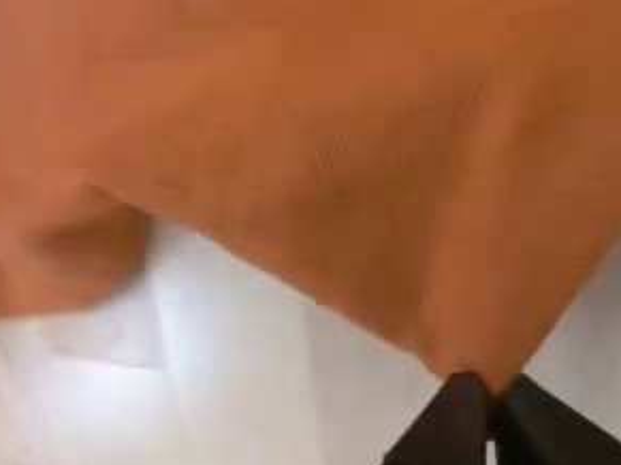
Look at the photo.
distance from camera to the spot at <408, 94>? Measured from the camera, the spot at <408, 94> is 123mm away.
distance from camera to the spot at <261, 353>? Measured from the camera, the spot at <261, 353> is 163mm away.
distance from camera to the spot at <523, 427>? Measured from the camera, the spot at <523, 427> is 81mm away.
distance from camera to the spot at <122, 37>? Measured from the camera, the spot at <122, 37> is 157mm away.
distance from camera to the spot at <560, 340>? Measured from the camera, the spot at <560, 340> is 120mm away.
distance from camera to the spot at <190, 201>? Measured from the camera, the spot at <190, 201> is 151mm away.
